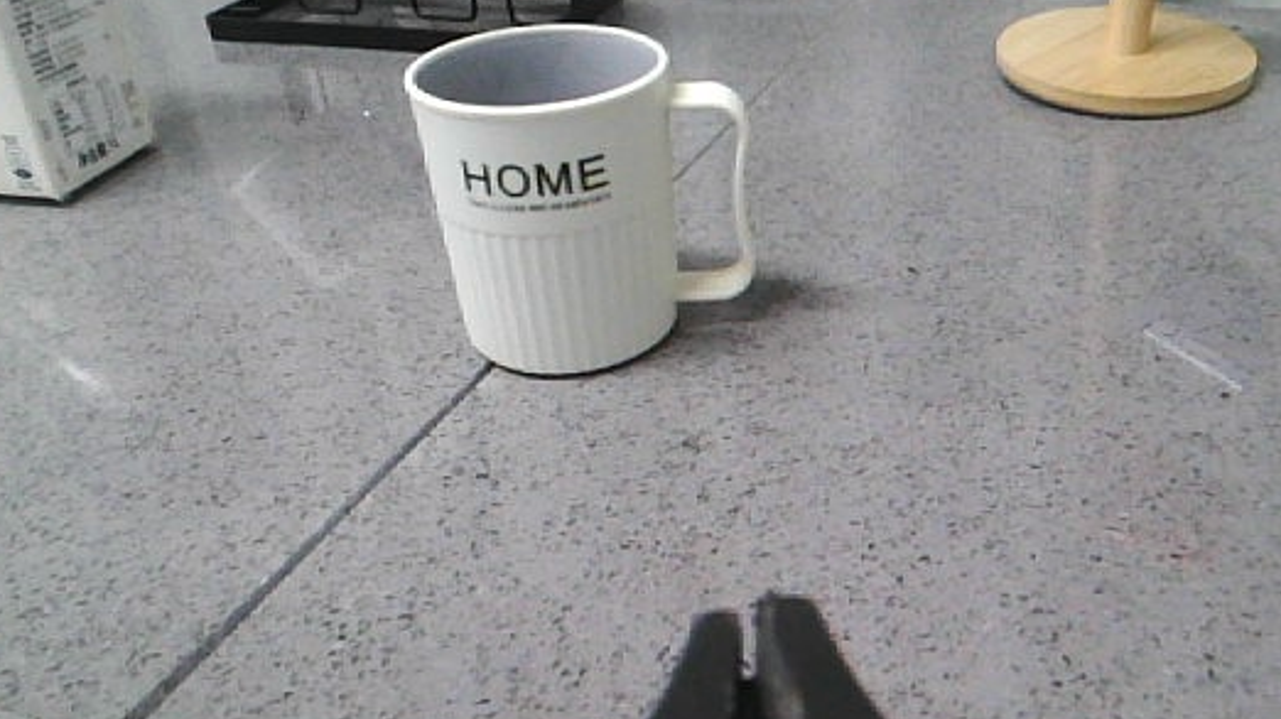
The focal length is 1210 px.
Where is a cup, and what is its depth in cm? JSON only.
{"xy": [541, 121], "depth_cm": 35.4}
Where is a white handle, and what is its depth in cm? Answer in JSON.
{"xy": [693, 96], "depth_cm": 38.7}
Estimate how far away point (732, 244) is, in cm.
48.5
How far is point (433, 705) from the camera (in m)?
0.290
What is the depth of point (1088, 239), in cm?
47.6
